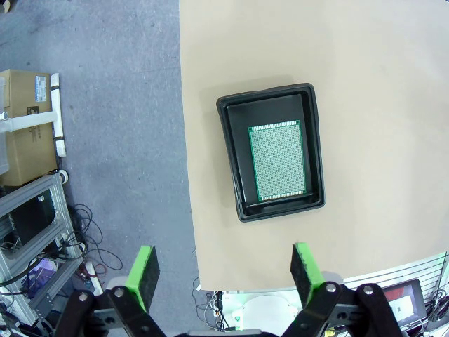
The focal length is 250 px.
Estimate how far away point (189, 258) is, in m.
1.484
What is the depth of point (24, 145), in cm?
101.0
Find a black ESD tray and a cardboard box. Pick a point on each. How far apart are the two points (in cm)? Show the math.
Black ESD tray: pixel (287, 103), depth ≈ 35.8 cm
Cardboard box: pixel (30, 147), depth ≈ 106.1 cm
Difference across the image ≈ 113.1 cm
Depth difference = 106.1 − 35.8 = 70.3 cm
Total distance = √(difference across the image² + depth difference²) = √(113.1² + 70.3²) = 133.2 cm
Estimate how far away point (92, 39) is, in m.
1.125
